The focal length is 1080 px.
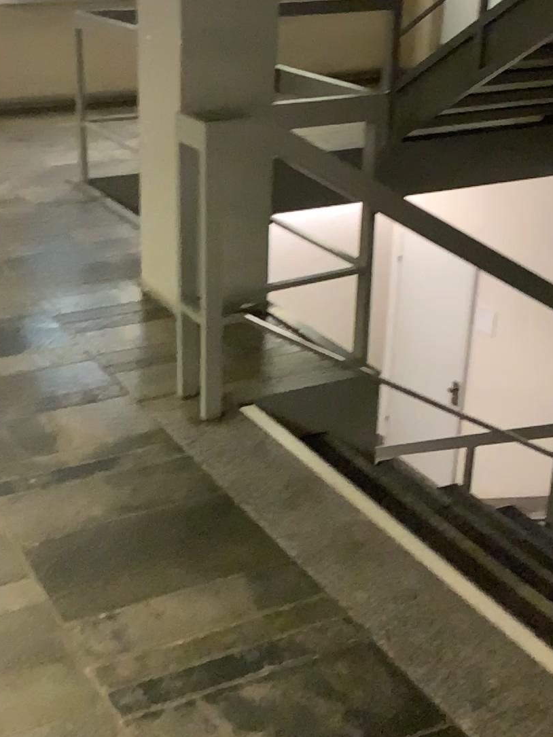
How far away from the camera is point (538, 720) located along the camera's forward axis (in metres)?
2.16

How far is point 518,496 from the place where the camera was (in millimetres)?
4357

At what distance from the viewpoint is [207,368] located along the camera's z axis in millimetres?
3214

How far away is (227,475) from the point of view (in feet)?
9.77

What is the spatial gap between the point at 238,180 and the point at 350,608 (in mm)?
1227

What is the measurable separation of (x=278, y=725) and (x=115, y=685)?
0.34 meters

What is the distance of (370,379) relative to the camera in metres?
3.68

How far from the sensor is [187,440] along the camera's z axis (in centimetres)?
316

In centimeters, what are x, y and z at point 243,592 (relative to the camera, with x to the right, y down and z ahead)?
(-8, 51, 248)

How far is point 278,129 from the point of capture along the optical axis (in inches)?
124

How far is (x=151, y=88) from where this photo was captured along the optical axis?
3699mm

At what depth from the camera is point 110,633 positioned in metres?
2.33

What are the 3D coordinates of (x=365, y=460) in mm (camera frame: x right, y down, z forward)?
(286, 298, 3555)

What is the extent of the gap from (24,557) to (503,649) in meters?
1.12

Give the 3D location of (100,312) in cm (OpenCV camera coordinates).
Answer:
(-67, -21, 407)
